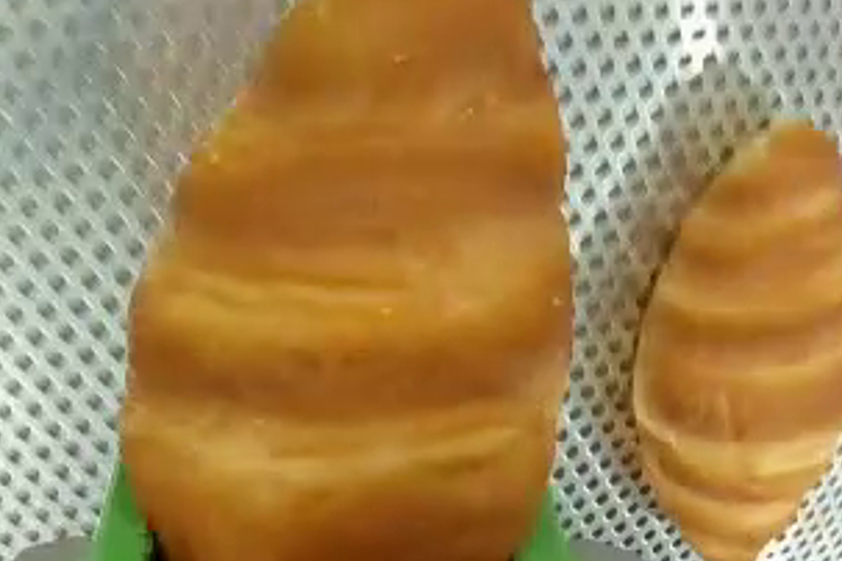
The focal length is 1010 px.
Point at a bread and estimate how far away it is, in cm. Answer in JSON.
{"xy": [354, 312], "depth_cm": 10.4}
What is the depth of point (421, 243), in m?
0.104
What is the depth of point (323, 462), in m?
0.104
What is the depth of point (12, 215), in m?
0.237
